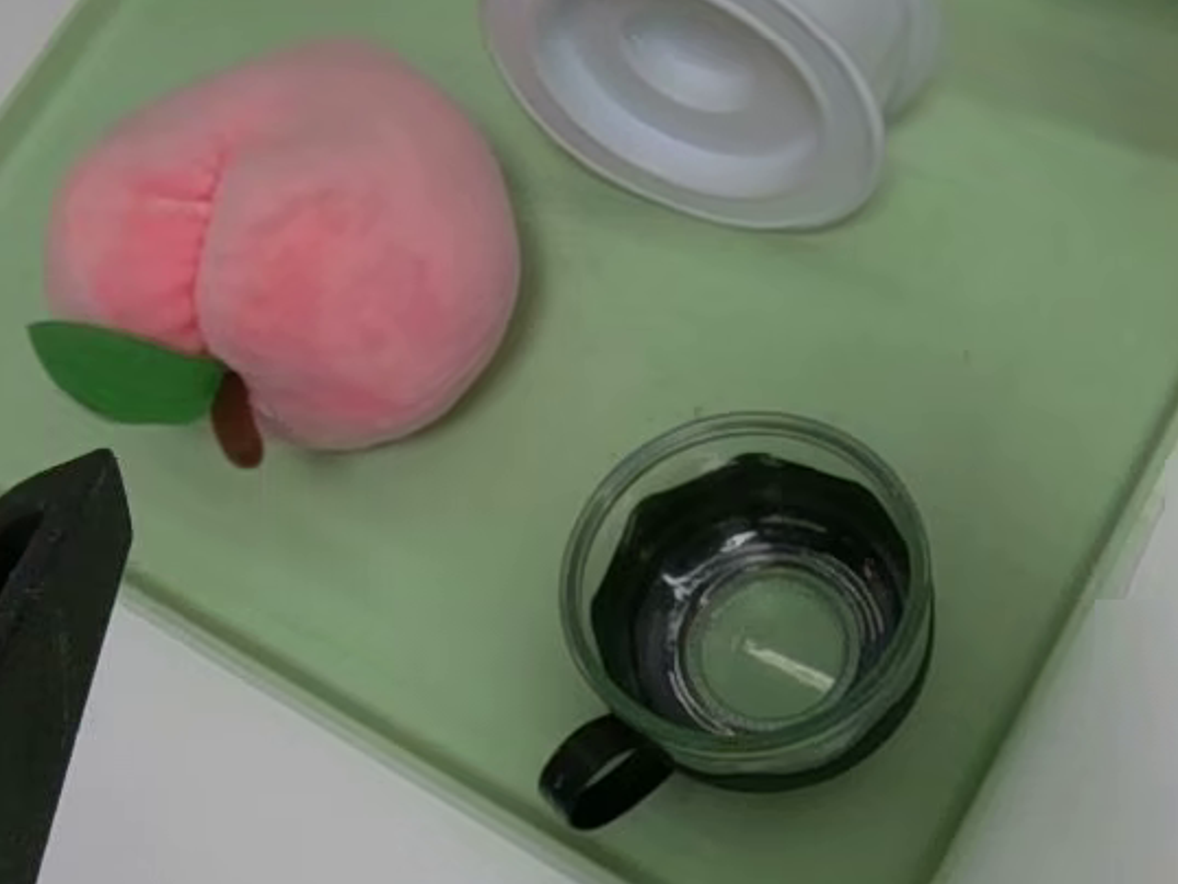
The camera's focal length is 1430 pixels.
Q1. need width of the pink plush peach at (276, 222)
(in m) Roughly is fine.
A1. roughly 0.11 metres

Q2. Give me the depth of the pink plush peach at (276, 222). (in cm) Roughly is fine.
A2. roughly 32 centimetres

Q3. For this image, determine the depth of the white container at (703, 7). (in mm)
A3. roughly 313 millimetres

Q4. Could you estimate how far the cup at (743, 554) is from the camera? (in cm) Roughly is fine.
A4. roughly 33 centimetres

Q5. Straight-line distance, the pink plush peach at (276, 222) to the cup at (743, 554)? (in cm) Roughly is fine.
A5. roughly 13 centimetres

